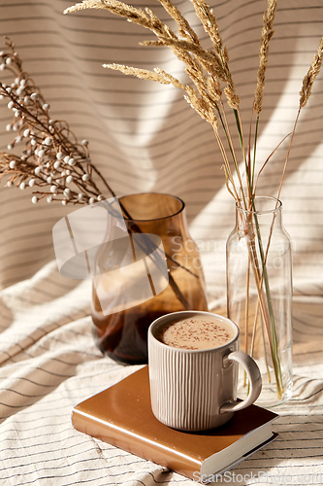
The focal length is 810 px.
distance between the ceramic mug @ (198, 378) and the clear glass bottle vase @ (263, 295) ... 13.3 centimetres
the brown glass vase @ (179, 274) depth ... 93.7 centimetres
real distance the mug handle @ (251, 377) to the surface at (69, 103) ... 59.4 centimetres
sensor-to-coffee foam @ (196, 332) distance ... 78.4 centimetres
the surface at (30, 242) camera distance ... 122.3 centimetres
the ceramic mug @ (198, 378) camera range ... 74.5 centimetres
the clear glass bottle vase @ (263, 295) camera depth ... 83.2 centimetres
the coffee foam @ (196, 332) to the brown glass vase @ (179, 274) dist ... 16.2 centimetres
